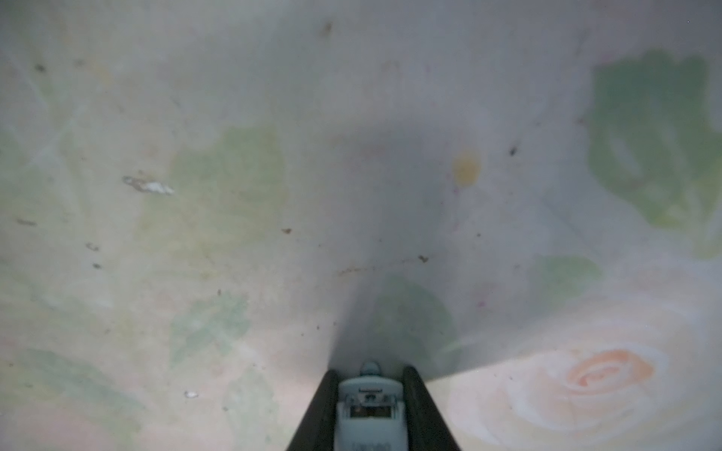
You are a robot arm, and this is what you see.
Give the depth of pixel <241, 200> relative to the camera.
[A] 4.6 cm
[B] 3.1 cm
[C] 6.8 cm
[C]

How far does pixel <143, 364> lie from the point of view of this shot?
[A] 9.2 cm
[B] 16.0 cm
[A]

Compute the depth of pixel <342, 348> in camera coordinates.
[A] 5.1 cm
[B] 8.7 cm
[B]

